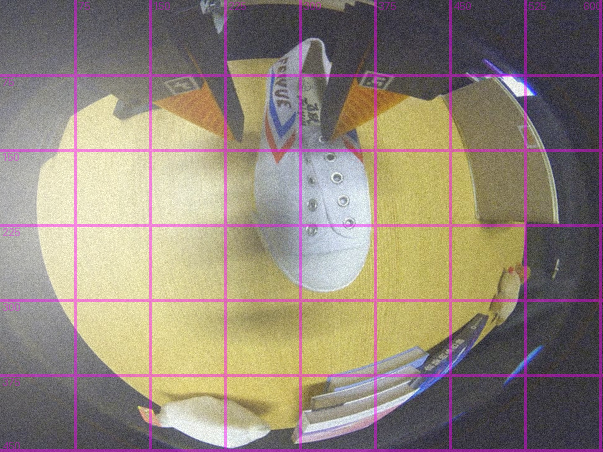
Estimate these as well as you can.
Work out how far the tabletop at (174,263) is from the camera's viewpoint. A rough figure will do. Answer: 15 cm
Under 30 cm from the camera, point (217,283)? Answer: Yes
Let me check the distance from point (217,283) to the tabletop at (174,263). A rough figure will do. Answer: 4 cm
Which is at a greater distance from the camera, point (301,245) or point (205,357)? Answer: Point (205,357)
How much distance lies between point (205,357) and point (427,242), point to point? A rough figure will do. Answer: 31 cm
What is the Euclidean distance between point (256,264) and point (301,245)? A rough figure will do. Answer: 6 cm
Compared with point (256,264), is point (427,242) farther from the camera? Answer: Yes
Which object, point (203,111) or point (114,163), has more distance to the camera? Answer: Point (114,163)
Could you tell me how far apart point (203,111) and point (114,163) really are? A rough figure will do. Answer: 13 cm
